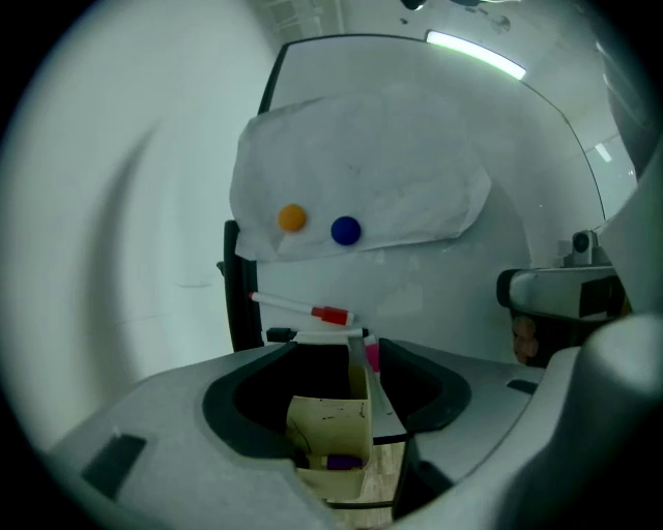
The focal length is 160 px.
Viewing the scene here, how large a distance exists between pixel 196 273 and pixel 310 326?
379 mm

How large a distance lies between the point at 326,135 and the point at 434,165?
12.5cm

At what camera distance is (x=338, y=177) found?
0.15 metres

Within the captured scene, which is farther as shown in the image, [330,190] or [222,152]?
[222,152]

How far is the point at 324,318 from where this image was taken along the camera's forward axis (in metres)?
0.15

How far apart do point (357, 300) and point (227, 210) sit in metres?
0.35

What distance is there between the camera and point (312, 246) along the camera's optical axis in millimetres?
161

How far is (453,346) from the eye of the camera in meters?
0.15

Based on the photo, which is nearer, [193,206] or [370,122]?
[370,122]

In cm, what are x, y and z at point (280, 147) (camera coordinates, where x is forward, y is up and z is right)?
(15.8, 14.3, -6.6)

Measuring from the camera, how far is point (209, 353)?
336 millimetres

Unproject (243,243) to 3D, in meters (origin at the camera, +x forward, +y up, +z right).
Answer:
(0.162, 0.024, -0.103)

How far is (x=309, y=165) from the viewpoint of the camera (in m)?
0.16

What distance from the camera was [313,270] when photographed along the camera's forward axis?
6.42 inches

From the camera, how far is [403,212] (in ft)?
0.47

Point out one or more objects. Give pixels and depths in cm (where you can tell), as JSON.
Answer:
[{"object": "tan open-topped box", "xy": [330, 420]}, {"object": "whiteboard", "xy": [435, 299], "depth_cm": 15.0}, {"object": "orange magnet", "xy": [292, 216], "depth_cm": 15.8}, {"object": "blue magnet", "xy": [346, 231], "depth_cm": 15.0}, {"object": "red-capped marker", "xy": [307, 310], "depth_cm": 16.1}]

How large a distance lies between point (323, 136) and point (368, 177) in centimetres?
7.5
